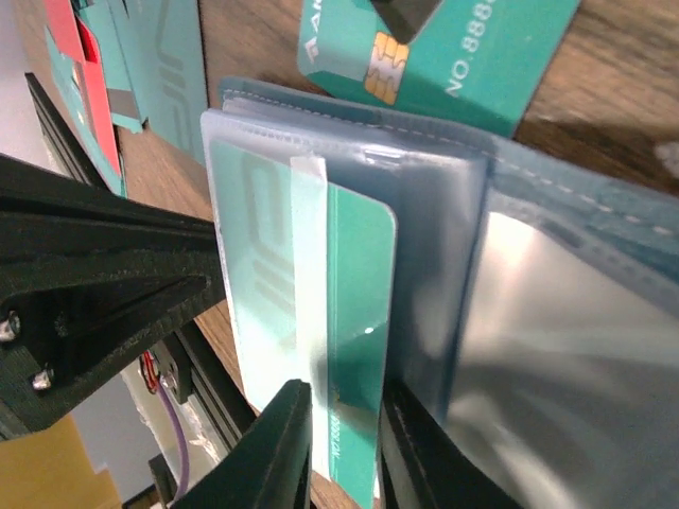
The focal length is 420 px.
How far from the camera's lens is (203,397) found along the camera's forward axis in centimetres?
29.4

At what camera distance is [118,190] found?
0.280m

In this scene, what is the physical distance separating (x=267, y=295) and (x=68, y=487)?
3.648 meters

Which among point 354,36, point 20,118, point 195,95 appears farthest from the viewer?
point 20,118

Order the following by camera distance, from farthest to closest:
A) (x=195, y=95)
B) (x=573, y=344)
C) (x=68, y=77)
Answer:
1. (x=68, y=77)
2. (x=195, y=95)
3. (x=573, y=344)

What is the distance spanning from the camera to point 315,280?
0.270 feet

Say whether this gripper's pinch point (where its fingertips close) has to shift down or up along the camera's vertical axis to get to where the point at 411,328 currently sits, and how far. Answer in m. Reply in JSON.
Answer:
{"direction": "up", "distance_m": 0.022}

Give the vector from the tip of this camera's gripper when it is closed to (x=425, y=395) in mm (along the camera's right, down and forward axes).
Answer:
(15, -8, -18)

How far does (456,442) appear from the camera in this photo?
0.254ft

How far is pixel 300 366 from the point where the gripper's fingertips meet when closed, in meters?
0.013

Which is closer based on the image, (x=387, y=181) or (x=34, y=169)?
(x=387, y=181)

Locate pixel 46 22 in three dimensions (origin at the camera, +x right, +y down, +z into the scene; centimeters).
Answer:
(-19.5, -15.5, 27.5)

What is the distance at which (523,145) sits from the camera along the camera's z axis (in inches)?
2.38

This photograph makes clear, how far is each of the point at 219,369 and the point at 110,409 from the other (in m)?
3.484

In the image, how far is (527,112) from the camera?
60mm

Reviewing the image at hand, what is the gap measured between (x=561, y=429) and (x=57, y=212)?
122mm

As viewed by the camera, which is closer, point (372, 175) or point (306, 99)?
point (372, 175)

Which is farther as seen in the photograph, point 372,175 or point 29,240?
point 29,240

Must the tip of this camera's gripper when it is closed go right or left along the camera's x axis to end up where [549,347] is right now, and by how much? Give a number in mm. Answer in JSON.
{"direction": "right", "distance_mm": 28}

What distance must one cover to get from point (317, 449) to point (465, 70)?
0.311 feet

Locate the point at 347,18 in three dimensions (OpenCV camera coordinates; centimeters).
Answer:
(0.2, -4.5, 7.9)

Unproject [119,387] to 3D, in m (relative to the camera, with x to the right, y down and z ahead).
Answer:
(-1.710, 1.044, 3.217)

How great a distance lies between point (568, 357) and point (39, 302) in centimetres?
12.8

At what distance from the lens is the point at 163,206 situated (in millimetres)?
215

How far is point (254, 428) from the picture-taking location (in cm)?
6.9

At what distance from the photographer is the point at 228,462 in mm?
59

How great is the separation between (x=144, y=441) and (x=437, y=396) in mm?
3591
